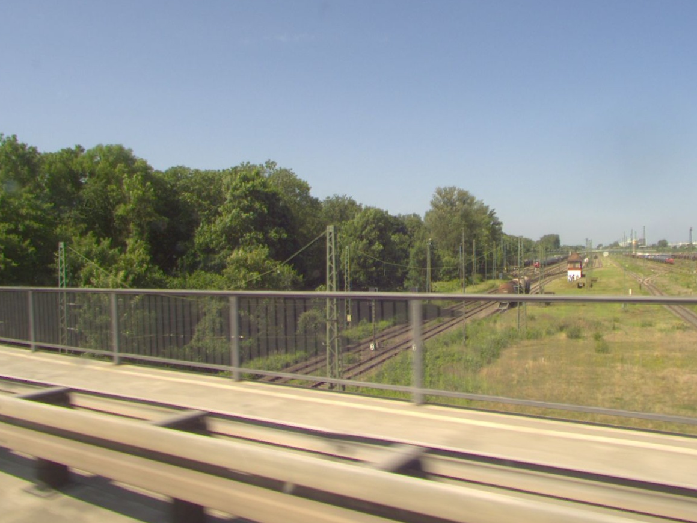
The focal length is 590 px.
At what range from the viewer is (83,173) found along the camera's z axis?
80.5 m

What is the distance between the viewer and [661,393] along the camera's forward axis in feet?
126

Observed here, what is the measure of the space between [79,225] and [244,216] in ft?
61.0

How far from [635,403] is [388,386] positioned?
15.8m

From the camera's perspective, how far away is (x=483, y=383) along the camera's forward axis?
42438 millimetres

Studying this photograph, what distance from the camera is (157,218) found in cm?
7675

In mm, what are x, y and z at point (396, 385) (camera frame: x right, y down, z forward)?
(3433, 8552, 42024)

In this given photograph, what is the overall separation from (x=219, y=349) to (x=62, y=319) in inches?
142

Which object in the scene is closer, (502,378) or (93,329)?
(93,329)

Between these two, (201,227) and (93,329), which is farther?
(201,227)

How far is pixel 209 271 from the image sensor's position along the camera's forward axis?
241 ft

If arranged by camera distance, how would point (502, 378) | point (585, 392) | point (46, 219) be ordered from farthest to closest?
point (46, 219), point (502, 378), point (585, 392)

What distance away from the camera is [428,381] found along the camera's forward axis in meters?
40.2

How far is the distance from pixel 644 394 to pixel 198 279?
49.8m

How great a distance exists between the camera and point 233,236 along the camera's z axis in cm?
7843

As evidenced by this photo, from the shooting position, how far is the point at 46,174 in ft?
242

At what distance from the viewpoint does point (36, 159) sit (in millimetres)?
70572

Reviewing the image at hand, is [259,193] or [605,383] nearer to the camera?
[605,383]

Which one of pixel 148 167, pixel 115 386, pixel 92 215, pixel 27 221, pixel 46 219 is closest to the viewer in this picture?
pixel 115 386

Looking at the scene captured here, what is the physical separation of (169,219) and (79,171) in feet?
40.9

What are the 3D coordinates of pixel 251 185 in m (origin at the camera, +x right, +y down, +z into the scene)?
(-12.30, -9.33, 76.68)

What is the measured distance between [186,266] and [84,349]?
70103 mm

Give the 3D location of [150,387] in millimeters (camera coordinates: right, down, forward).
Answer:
(-2222, 1364, 6730)
